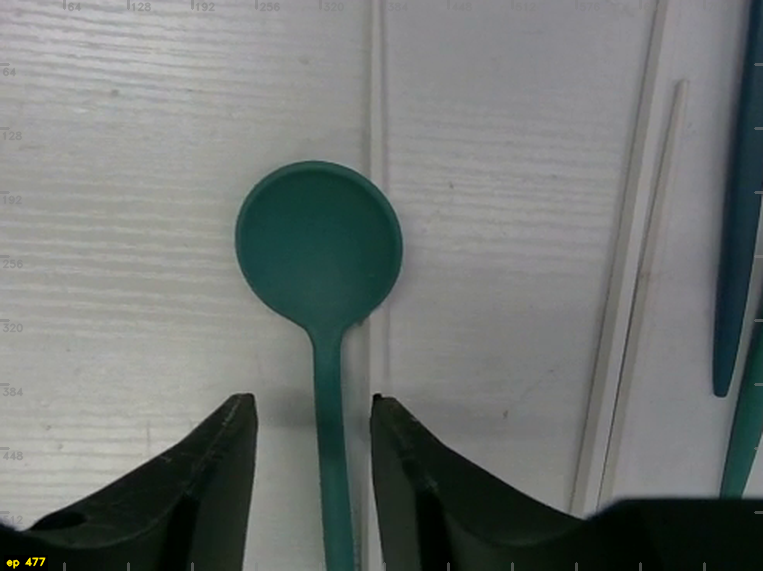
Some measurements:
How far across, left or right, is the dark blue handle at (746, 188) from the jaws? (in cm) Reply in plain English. My estimate is 11.5 centimetres right.
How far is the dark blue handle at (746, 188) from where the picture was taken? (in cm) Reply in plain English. 15.9 centimetres, roughly.
